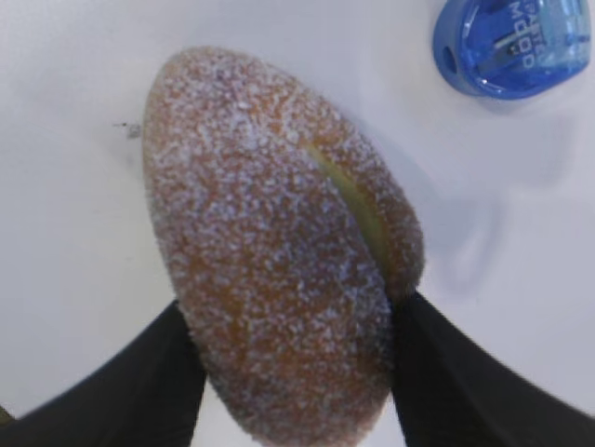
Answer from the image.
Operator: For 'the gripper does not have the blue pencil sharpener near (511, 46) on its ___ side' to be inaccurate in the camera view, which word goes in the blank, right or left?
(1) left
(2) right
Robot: 2
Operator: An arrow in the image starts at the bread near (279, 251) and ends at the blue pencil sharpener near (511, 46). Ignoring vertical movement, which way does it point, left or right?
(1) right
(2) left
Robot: 1
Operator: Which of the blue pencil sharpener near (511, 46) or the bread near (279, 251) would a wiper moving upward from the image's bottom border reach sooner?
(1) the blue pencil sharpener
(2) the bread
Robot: 2
